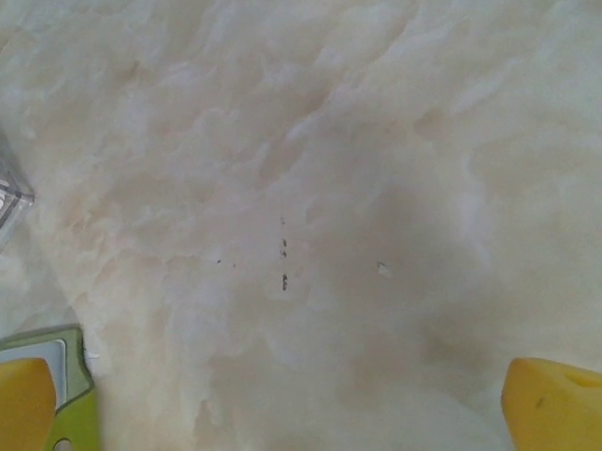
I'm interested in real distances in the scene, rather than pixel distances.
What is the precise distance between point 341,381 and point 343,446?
22mm

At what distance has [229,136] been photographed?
0.212m

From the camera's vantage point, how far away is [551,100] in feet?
0.526

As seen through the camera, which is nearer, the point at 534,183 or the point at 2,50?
the point at 534,183

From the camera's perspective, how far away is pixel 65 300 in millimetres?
234

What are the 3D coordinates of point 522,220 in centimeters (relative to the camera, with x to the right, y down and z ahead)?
(7.4, -0.2, 15.6)

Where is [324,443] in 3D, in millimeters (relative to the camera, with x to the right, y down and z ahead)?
(8, 78, 168)

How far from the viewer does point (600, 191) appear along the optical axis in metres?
0.149

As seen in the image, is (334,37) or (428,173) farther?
(334,37)

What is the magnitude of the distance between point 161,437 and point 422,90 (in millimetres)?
179

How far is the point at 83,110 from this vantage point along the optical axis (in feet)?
0.850

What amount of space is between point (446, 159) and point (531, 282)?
0.168 feet

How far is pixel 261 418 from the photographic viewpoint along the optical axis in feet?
0.587

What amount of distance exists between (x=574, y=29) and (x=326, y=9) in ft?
0.325

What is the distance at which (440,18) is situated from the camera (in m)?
0.182

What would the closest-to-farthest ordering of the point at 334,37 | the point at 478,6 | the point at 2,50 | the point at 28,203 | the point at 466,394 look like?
the point at 466,394 → the point at 478,6 → the point at 334,37 → the point at 28,203 → the point at 2,50

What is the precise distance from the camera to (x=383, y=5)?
194 millimetres

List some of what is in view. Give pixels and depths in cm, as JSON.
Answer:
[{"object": "marbled cream table", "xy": [348, 157], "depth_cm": 18.6}]
